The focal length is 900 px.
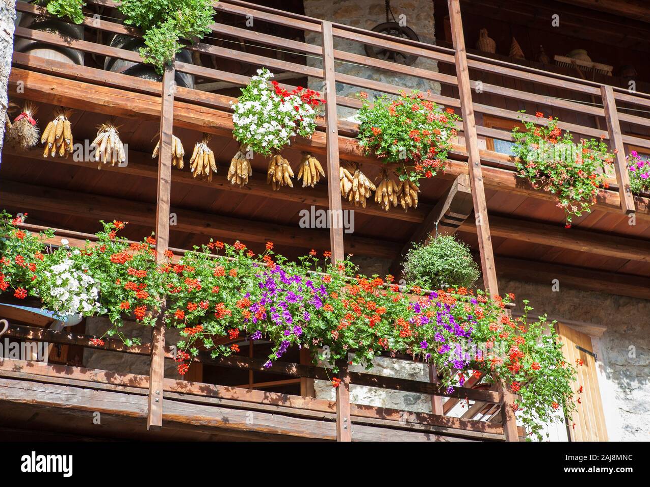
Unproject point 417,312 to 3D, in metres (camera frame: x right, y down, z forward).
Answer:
(0.76, 0.57, 7.46)

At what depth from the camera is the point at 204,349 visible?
9456 mm

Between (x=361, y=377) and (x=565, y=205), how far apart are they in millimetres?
3048

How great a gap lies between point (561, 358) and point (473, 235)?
8.97 feet

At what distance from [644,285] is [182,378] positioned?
18.6ft

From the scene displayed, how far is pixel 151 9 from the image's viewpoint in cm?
832

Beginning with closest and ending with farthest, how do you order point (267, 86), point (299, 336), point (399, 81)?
1. point (299, 336)
2. point (267, 86)
3. point (399, 81)

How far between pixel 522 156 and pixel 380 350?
2.90 metres

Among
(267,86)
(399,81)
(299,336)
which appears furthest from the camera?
(399,81)

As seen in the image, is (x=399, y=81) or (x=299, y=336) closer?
(x=299, y=336)

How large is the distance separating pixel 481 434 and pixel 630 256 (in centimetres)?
379

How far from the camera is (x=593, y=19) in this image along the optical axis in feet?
40.8

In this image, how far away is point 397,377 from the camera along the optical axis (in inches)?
362

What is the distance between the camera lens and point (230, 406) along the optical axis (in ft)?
22.5

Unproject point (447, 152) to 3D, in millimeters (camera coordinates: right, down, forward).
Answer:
(1199, -893, 8826)

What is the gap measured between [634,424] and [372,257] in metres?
3.38

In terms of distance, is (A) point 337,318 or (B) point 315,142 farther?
(B) point 315,142

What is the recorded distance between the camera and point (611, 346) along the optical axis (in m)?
10.4

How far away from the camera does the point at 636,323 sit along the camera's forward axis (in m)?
10.7

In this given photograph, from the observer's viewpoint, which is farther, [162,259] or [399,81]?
[399,81]

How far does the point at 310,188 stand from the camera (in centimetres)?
925

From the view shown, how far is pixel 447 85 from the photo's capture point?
11.4m

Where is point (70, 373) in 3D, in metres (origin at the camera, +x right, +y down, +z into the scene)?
(-1.85, 0.94, 6.57)
